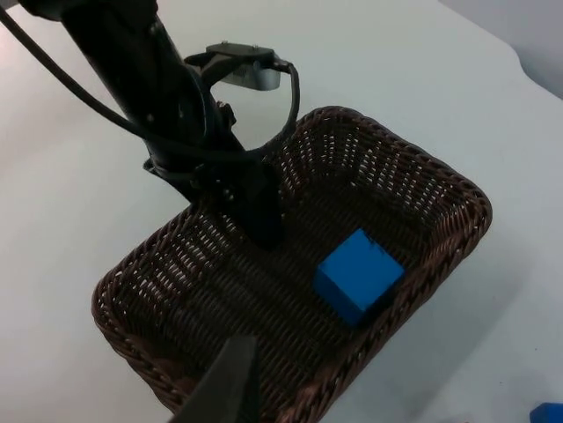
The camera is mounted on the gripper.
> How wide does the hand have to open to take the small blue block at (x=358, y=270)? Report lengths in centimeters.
6.3 centimetres
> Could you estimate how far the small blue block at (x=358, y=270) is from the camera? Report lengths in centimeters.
41.5 centimetres
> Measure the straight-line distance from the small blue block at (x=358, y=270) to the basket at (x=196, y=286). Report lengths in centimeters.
14.6 centimetres
